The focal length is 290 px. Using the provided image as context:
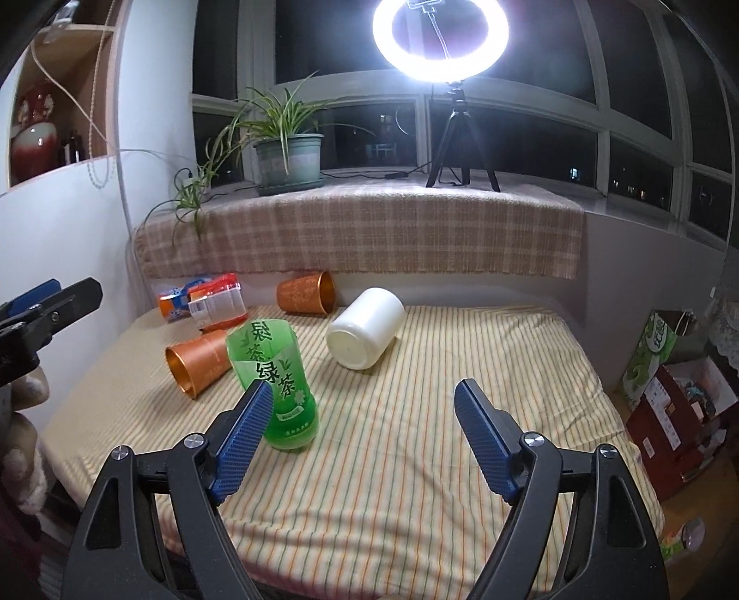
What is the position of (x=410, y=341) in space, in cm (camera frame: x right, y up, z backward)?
(6.7, -5.0, -40.2)

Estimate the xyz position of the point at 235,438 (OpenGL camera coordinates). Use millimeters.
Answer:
(-41, -42, -78)

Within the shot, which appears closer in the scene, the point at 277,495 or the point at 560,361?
the point at 277,495

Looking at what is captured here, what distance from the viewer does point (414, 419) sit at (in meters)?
0.280

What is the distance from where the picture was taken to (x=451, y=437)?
0.832 feet

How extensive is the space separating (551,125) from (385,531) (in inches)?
57.76

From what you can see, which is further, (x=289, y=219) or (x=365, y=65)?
(x=365, y=65)

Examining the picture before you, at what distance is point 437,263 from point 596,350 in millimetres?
458

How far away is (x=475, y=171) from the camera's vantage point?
1029 millimetres

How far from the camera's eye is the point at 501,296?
1.529 feet

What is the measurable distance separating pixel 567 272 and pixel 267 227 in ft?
1.757

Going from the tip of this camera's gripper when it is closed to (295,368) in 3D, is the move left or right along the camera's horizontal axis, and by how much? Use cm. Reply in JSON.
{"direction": "left", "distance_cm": 5.7}

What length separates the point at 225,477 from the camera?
6.6cm

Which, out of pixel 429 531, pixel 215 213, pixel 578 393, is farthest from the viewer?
pixel 215 213

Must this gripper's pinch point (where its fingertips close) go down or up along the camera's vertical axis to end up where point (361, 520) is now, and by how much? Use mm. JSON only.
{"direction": "down", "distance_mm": 137}

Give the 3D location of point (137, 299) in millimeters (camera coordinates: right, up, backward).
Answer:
(-571, 19, -551)

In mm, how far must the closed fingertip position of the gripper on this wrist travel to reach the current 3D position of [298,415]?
136

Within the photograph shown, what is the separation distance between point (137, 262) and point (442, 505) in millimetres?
762

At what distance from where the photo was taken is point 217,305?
430mm

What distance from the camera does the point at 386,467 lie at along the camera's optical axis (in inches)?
9.15

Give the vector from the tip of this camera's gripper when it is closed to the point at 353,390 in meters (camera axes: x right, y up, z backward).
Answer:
(-0.013, -0.063, -0.196)

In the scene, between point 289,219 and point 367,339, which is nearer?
point 367,339

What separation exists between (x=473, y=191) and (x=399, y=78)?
33.97 inches

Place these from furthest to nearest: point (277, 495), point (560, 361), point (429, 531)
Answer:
point (560, 361), point (277, 495), point (429, 531)

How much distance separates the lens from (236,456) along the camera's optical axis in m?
0.076

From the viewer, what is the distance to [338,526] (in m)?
0.181

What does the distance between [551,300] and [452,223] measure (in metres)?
0.253
